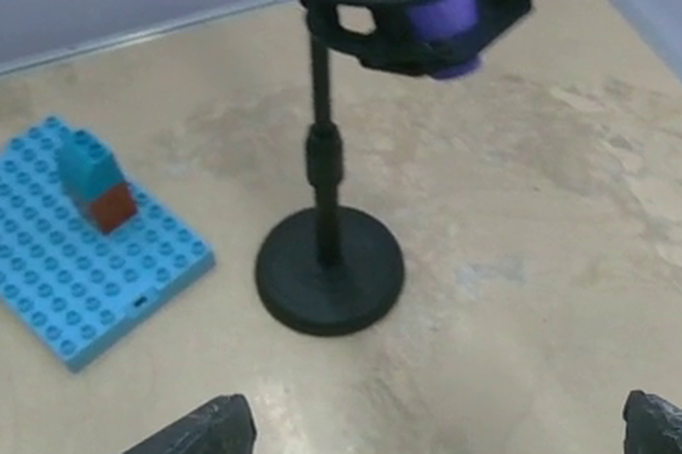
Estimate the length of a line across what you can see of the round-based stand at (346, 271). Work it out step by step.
True size ≈ 10.7 cm
Edges: (256, 271), (404, 271)
Size in pixels = 404 - 256 = 148 px
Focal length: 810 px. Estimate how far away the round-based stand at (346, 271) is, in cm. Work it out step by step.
Depth = focal length × true size / size in pixels = 810 × 10.7 / 148 = 58.6 cm
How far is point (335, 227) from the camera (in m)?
0.554
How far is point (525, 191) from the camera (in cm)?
66.3
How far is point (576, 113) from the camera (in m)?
0.714
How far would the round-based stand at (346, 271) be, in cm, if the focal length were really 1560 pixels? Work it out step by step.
Depth = focal length × true size / size in pixels = 1560 × 10.7 / 148 = 112.8 cm
